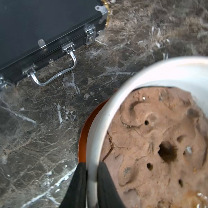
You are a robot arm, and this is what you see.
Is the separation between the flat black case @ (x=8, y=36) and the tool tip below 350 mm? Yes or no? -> Yes
